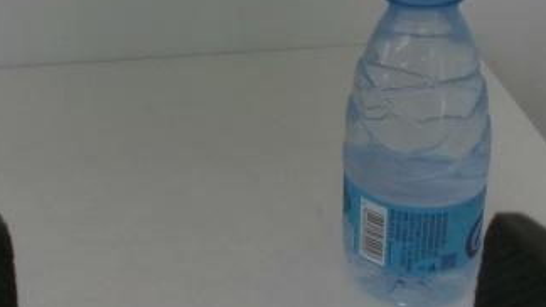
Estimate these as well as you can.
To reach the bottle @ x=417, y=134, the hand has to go right.
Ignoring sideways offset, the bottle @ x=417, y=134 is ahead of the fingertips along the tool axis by 0.20 meters.
